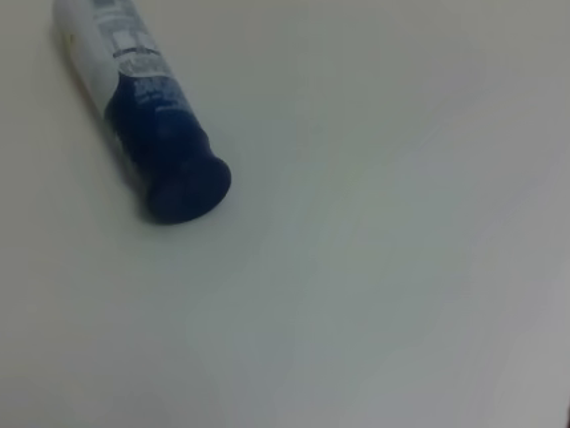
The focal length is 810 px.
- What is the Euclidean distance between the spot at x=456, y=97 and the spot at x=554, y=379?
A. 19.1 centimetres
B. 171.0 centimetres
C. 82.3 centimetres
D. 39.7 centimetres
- A.
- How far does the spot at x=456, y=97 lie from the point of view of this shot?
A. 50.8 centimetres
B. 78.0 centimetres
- A.
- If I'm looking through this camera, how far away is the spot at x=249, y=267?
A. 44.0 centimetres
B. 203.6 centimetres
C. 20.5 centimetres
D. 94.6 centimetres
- A.
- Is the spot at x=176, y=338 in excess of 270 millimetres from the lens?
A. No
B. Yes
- B.
